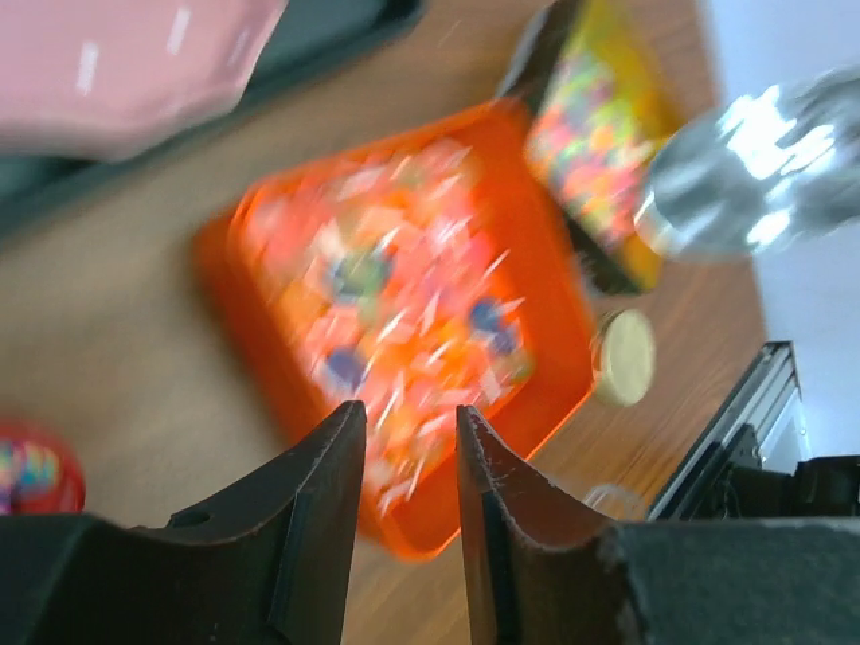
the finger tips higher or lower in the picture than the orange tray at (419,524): higher
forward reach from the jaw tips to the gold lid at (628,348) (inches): 8.1
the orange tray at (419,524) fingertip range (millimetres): 150
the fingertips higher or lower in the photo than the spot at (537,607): higher
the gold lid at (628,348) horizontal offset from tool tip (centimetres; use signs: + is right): 17.4
